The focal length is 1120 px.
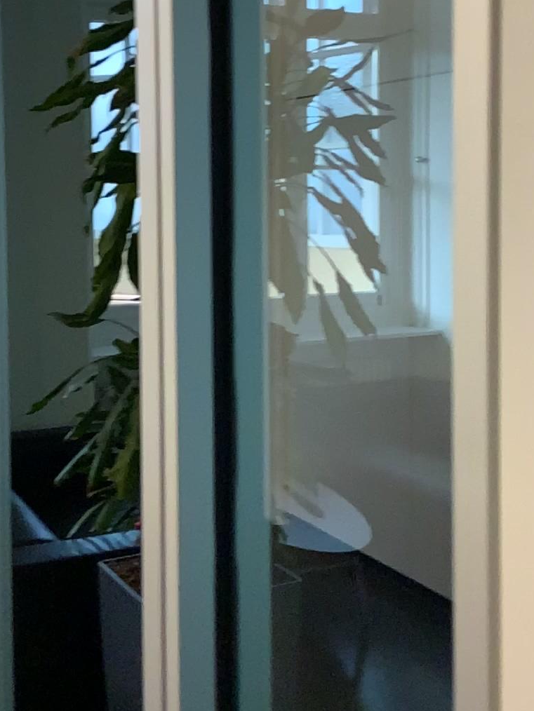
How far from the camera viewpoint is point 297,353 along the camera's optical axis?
2575 millimetres

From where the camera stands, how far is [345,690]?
151 inches

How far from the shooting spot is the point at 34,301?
16.1ft

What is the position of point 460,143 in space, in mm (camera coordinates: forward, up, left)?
(541, 104, -96)

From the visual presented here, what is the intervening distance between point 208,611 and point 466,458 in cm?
49

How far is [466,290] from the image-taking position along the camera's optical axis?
1.79 ft

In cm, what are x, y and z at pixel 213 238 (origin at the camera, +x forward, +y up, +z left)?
(96, 10, 5)

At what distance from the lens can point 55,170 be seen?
485cm

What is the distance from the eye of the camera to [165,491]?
990mm

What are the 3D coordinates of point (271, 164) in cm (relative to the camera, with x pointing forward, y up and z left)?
(270, 47, -1)

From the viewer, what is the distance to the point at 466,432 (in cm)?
57

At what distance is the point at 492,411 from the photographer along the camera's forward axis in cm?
55

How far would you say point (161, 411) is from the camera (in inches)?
38.7
